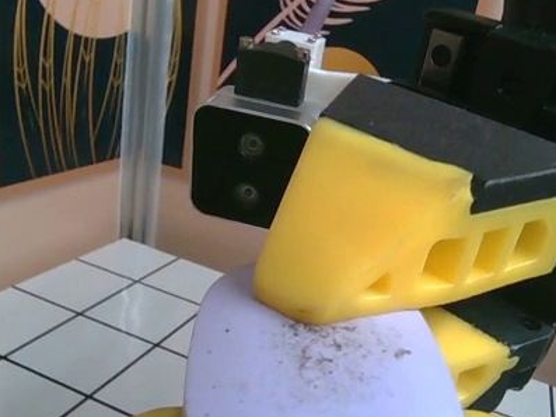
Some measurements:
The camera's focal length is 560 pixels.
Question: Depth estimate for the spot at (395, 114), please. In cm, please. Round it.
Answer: 11

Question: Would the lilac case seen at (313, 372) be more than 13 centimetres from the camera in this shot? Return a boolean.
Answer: False

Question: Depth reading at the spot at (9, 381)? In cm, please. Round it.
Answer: 49

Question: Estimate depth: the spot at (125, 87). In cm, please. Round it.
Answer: 78

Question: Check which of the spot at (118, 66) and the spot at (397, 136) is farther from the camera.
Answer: spot at (118, 66)

